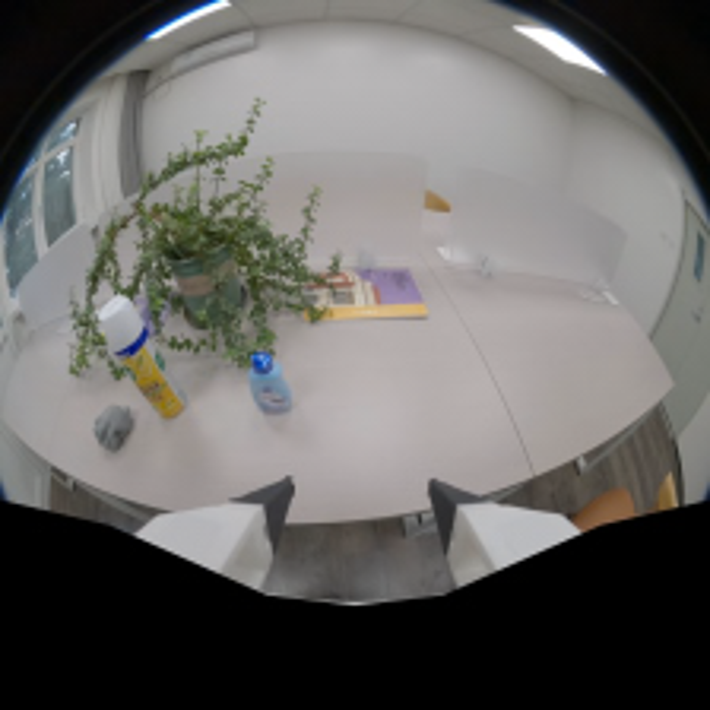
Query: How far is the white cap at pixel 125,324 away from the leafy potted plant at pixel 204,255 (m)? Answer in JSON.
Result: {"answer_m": 0.193}
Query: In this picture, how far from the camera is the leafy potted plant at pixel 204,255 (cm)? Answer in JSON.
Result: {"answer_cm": 39.0}
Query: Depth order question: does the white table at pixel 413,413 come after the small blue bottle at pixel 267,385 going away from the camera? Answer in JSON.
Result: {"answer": true}
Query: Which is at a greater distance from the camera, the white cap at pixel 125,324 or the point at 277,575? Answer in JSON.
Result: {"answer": "point at 277,575"}
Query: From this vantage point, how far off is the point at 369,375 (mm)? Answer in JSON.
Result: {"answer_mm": 457}
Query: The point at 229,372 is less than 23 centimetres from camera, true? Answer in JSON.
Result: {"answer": false}
